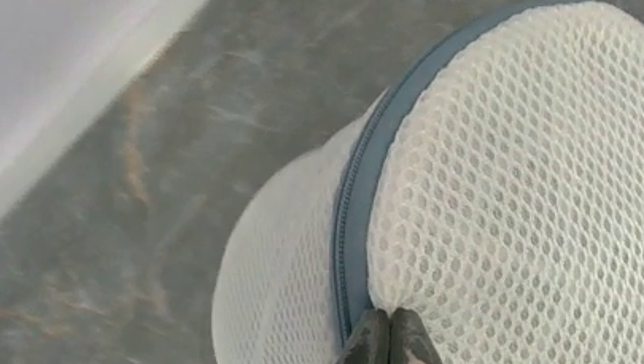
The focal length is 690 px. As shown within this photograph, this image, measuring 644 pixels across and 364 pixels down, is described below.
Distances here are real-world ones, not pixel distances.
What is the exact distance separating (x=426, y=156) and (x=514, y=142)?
0.025 metres

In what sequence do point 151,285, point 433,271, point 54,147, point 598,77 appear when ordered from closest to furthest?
point 433,271, point 598,77, point 151,285, point 54,147

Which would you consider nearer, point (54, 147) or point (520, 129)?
point (520, 129)

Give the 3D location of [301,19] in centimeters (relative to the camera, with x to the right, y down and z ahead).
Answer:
(-1.0, -9.2, 40.8)

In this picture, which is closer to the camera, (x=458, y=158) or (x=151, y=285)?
(x=458, y=158)

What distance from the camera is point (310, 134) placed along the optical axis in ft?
1.309

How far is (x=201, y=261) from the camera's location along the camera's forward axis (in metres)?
0.411

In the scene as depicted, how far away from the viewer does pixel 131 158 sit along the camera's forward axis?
43.0 centimetres

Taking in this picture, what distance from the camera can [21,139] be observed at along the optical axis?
17.54 inches

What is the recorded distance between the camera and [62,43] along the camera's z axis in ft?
1.377

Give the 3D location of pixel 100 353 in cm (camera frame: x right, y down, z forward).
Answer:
(-13.2, 10.4, 42.3)

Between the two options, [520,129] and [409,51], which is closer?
[520,129]

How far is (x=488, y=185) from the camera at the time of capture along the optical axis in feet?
0.519

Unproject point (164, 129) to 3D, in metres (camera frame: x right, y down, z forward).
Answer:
(-0.092, -0.030, 0.426)

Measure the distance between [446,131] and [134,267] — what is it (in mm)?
307

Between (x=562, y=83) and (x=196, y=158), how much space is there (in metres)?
0.281

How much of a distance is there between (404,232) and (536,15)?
7.0cm

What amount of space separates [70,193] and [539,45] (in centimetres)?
34.2

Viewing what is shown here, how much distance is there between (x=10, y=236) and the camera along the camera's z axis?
0.449 metres

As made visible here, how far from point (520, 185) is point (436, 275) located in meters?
0.032

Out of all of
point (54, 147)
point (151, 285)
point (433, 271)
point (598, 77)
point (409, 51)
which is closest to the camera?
point (433, 271)

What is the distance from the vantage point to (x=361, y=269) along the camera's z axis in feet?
0.472

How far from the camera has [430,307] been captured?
14.7cm
